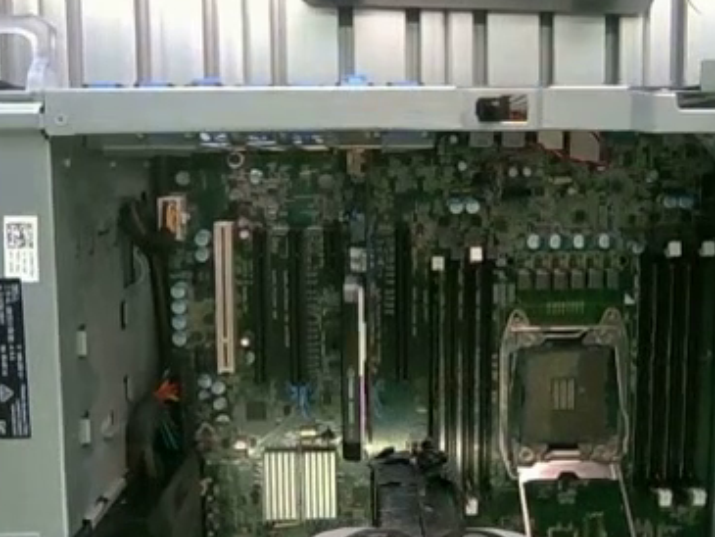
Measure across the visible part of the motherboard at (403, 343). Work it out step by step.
Physical size ≈ 32.2 cm
Endpoints: (165, 337), (712, 351)
Size in pixels = sqrt((712 - 165)^2 + (351 - 337)^2) = 547 px
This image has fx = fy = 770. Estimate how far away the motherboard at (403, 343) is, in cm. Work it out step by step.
Distance from the camera = focal length * physical size / size in pixels = 770 * 32.2 / 547 = 45.3 cm
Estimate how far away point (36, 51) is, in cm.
31.9
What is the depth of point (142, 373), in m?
0.419
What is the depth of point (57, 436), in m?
0.306
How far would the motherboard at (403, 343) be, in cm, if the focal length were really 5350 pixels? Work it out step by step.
Distance from the camera = focal length * physical size / size in pixels = 5350 * 32.2 / 547 = 314.9 cm
